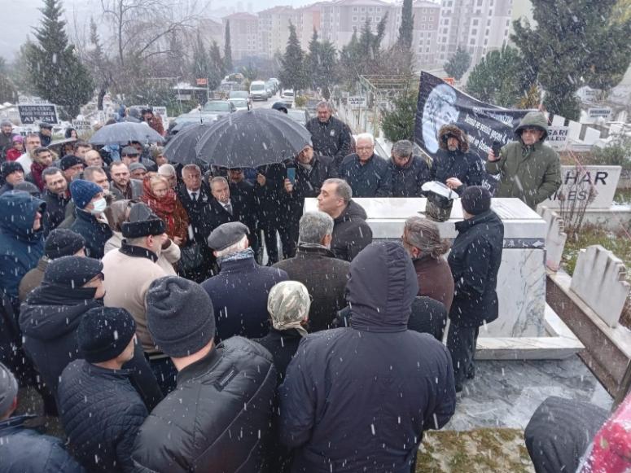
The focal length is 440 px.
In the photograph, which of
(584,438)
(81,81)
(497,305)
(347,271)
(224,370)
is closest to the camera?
(584,438)

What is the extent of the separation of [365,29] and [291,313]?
42.2 metres

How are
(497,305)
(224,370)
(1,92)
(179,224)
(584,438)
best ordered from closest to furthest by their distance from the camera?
(584,438) < (224,370) < (497,305) < (179,224) < (1,92)

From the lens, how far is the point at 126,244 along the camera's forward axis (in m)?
3.05

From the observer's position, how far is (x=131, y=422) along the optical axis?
1946 millimetres

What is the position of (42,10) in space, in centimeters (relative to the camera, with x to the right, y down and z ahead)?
(-1355, -1125, 2208)

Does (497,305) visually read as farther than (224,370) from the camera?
Yes

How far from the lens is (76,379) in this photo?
6.72ft

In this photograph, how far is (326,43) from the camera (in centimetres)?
4325

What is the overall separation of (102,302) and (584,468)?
2.66 metres

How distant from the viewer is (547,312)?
16.4ft

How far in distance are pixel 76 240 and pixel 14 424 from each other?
163 cm

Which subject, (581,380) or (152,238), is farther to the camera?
(581,380)

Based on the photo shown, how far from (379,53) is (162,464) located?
36805 millimetres

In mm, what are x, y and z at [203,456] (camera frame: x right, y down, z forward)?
(-429, 839, 1696)

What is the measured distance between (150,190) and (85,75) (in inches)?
844

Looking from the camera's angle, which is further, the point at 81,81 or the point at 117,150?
the point at 81,81

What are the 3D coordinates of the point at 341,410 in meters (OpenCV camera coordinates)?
(0.11, 0.76, 1.93)

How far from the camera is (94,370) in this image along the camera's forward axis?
2.06m

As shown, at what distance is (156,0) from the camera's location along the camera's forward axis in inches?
1030

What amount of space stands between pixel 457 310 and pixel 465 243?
24.1 inches

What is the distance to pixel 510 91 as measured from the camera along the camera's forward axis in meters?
21.6

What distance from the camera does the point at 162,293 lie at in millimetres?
1913
